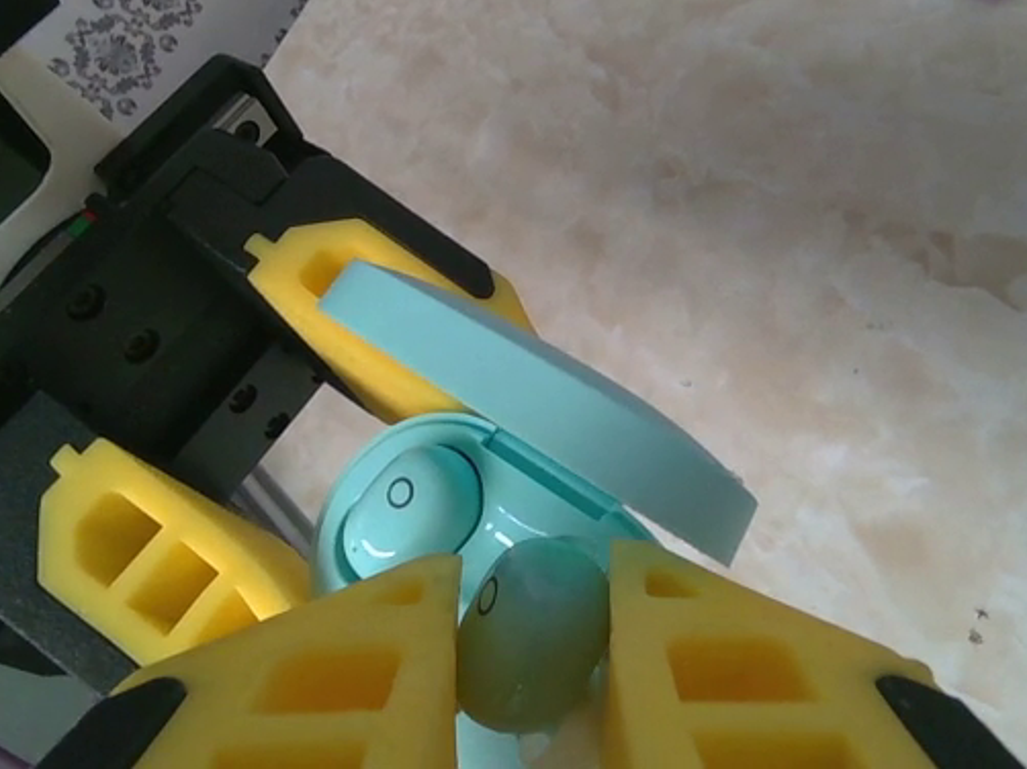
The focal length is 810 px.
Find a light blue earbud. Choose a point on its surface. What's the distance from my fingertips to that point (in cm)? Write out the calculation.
Where the fingertips would meet: at (533, 590), depth ≈ 9.3 cm
Light blue earbud: at (420, 508), depth ≈ 11.0 cm
Ahead = object depth - fingertip depth = 11.0 - 9.3 = 1.7 cm
Right of the fingertips ≈ -1.5 cm
Down from the fingertips ≈ -0.5 cm
Straight-line distance = sqrt(ahead^2 + right^2 + down^2) = sqrt(1.7^2 + (-1.5)^2 + (-0.5)^2) = 2.3 cm
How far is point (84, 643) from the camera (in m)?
0.11
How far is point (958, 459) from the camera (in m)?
0.30
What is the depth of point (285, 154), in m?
0.16
